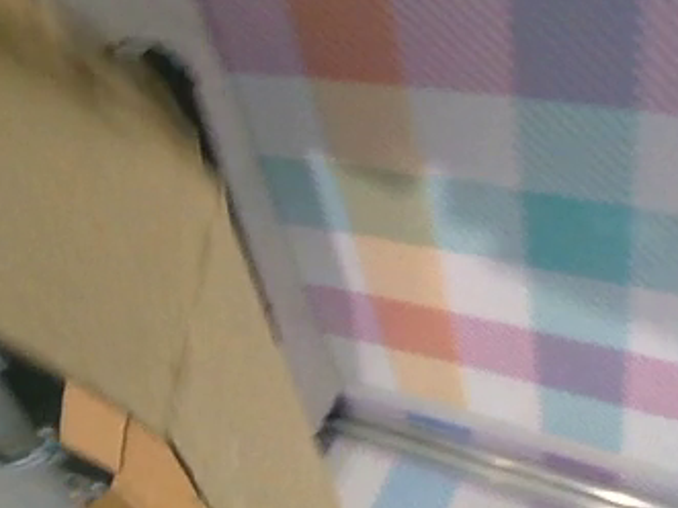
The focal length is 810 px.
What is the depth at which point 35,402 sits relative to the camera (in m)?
0.525

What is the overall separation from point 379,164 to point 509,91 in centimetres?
15.1

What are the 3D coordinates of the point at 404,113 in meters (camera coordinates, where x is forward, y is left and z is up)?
(0.635, -0.052, 0.110)

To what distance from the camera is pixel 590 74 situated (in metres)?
0.535

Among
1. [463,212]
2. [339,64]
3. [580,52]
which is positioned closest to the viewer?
[580,52]

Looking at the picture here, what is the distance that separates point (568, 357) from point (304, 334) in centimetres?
29.0

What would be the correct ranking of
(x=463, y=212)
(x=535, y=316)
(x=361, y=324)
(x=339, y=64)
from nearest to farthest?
(x=339, y=64)
(x=463, y=212)
(x=535, y=316)
(x=361, y=324)

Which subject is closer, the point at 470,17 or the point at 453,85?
the point at 470,17

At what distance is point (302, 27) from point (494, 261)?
26.1 cm

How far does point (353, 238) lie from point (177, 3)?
0.273 meters

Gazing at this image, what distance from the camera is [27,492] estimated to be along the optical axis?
0.581 meters

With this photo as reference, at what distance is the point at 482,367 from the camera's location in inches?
33.04

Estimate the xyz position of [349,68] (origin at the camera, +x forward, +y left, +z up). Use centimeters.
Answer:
(63.0, -0.8, 14.4)

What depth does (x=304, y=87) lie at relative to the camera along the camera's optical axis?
66.5 centimetres

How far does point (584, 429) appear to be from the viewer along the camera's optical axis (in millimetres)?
831

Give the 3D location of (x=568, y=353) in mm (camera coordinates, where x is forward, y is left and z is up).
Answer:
(755, -219, -95)

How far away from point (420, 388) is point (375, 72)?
0.429m

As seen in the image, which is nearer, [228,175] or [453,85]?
[453,85]

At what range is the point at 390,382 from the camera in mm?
946

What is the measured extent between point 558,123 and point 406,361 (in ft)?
1.291

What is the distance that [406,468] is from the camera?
992 mm

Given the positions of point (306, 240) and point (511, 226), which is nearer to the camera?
point (511, 226)

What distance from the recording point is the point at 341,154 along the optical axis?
70.3 cm
